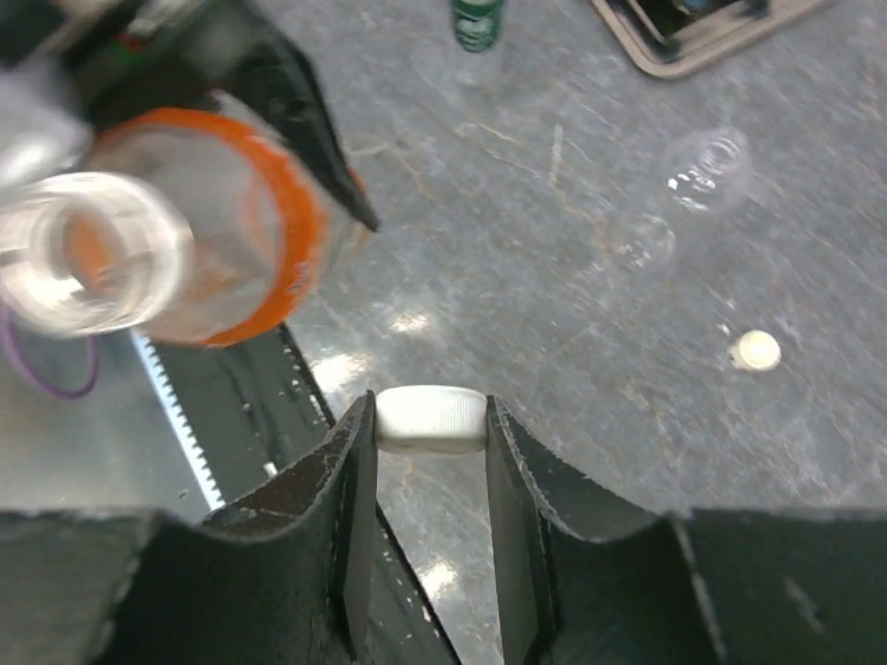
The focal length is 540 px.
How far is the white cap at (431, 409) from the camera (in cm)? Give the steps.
Real size ~ 1.8 cm
Edges: (431, 385), (431, 452)
Size in the image = 452 - 385 = 67 px
Depth = focal length * real size / size in the image = 540 * 1.8 / 67 = 14.5 cm
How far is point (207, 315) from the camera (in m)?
0.135
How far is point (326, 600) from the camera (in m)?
0.053
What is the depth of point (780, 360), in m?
0.483
